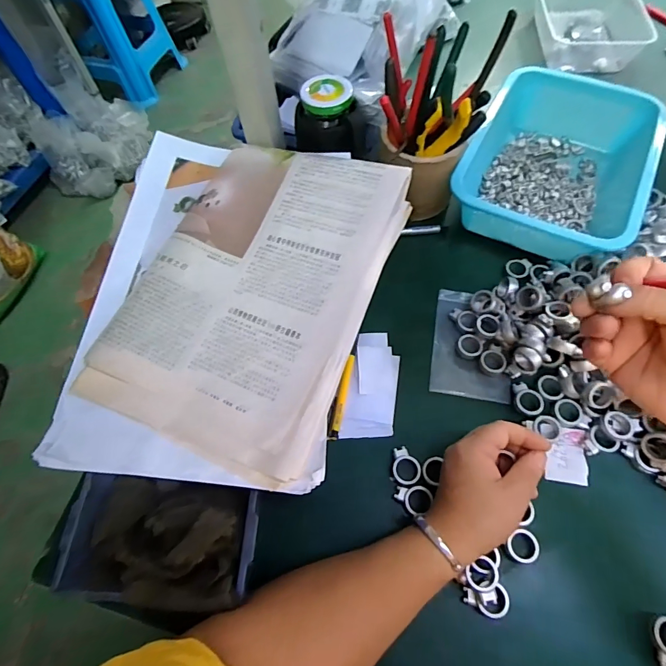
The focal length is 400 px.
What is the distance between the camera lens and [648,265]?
26.6 centimetres

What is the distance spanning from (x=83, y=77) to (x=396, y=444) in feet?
5.517

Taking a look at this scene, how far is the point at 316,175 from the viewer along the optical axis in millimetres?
367

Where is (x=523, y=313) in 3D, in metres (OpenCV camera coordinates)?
(0.201, -0.020, 0.420)

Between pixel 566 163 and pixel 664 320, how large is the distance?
0.388 m

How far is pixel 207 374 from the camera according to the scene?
1.051 feet

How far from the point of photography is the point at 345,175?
1.179 ft

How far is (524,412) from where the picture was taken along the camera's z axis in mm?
386

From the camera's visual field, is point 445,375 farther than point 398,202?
Yes

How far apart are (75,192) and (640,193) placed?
1.721 m

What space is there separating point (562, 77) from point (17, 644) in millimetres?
1685

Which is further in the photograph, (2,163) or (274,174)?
(2,163)

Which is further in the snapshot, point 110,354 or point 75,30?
point 75,30

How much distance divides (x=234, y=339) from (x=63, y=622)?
1291mm

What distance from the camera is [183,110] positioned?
1872 millimetres

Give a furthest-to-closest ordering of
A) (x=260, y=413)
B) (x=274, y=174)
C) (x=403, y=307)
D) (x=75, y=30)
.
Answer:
(x=75, y=30)
(x=403, y=307)
(x=274, y=174)
(x=260, y=413)

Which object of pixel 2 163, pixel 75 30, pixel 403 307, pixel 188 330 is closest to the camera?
pixel 188 330

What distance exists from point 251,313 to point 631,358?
11.04 inches

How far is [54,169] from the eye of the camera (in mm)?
1445

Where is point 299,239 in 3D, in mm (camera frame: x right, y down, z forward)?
(-29, -83, 352)

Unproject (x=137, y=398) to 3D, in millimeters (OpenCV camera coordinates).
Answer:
(-158, 53, 321)

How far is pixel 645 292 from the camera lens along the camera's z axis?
0.784ft

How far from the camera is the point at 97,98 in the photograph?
1.445 meters
